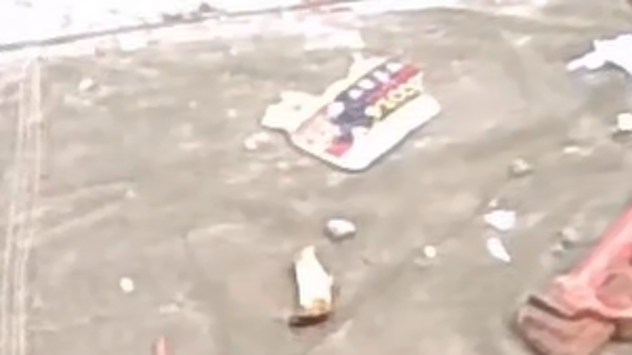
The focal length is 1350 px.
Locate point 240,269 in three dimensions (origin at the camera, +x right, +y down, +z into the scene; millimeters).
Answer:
(-66, 81, 1180)

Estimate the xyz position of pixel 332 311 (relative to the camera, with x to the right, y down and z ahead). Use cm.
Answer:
(1.4, 11.3, 113.9)

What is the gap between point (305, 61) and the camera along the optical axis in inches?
55.29

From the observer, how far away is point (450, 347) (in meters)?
1.11

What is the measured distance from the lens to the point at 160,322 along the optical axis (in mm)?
1145

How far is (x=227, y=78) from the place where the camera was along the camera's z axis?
138.5 cm

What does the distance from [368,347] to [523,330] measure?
12.7cm

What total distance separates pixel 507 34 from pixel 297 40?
0.22 metres

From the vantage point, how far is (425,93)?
4.412 feet

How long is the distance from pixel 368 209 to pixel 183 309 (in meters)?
0.20

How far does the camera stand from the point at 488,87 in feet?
4.41

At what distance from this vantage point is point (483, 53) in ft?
4.53

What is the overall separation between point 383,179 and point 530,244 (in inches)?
6.13

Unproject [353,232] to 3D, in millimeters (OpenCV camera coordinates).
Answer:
(34, 49, 1215)

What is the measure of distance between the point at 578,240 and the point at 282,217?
26.2 cm

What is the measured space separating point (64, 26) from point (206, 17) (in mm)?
162

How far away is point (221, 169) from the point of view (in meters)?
1.28

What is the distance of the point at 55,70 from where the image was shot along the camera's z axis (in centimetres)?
142.7
